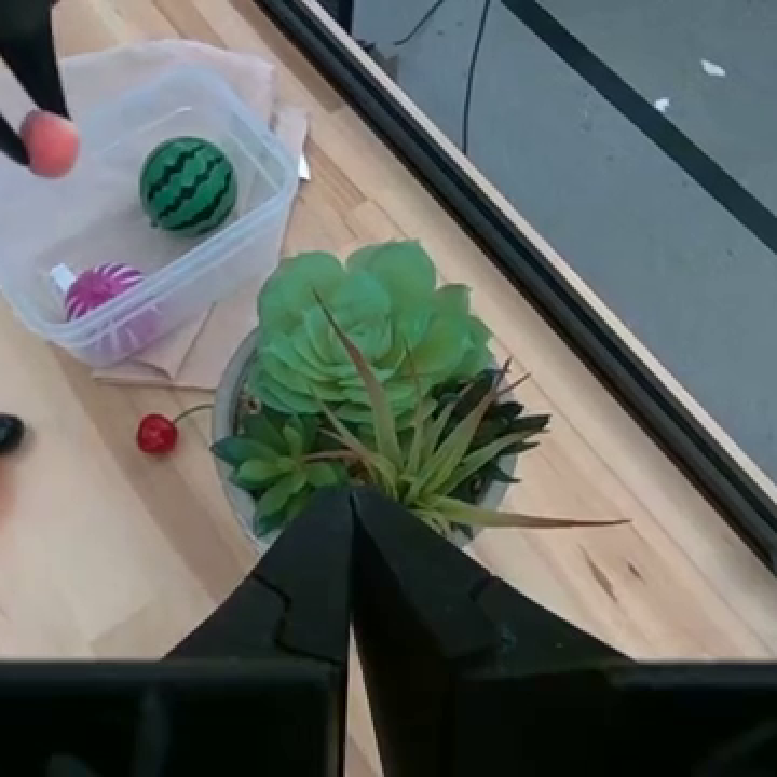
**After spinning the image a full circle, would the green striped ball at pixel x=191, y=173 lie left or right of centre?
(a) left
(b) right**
a

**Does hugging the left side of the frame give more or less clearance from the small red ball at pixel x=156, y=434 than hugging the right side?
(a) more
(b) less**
b

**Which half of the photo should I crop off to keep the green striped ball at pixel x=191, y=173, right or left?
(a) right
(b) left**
a

